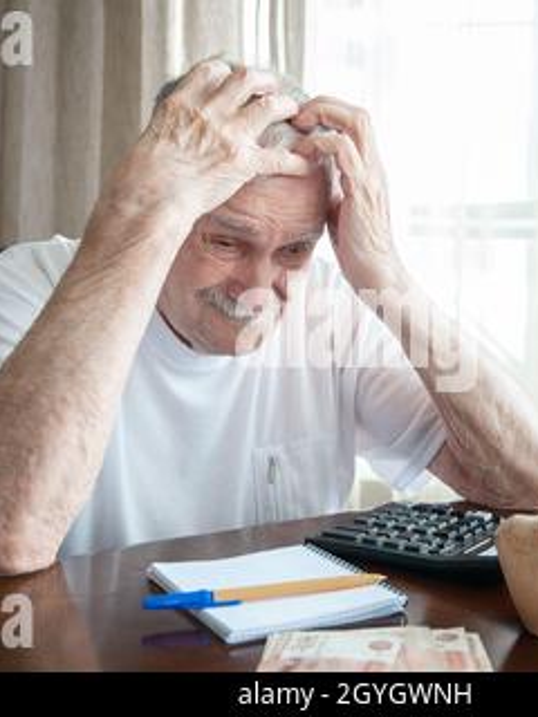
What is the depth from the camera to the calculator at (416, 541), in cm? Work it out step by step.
Edges: (306, 541), (499, 563)
Physical span across the line of sight ≈ 18.8 cm
Span in the image = sqrt((499 - 306)^2 + (563 - 541)^2) = 194 px
Focal length ≈ 1000 px
Depth = focal length * physical span / span in the image = 1000 * 18.8 / 194 = 96.9 cm
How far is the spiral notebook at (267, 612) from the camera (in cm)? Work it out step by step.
Edges: (147, 569), (406, 600)
Physical span across the line of sight ≈ 21.5 cm
Span in the image = sqrt((406 - 147)^2 + (600 - 569)^2) = 261 px
Depth = focal length * physical span / span in the image = 1000 * 21.5 / 261 = 82.4 cm
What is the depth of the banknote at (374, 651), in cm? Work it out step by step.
Edges: (263, 648), (485, 648)
Physical span across the line of sight ≈ 15.9 cm
Span in the image = 485 - 263 = 222 px
Depth = focal length * physical span / span in the image = 1000 * 15.9 / 222 = 71.6 cm
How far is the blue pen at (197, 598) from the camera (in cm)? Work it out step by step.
Edges: (143, 607), (239, 599)
Physical span across the line of sight ≈ 7.6 cm
Span in the image = sqrt((239 - 143)^2 + (607 - 599)^2) = 96 px
Depth = focal length * physical span / span in the image = 1000 * 7.6 / 96 = 79.2 cm
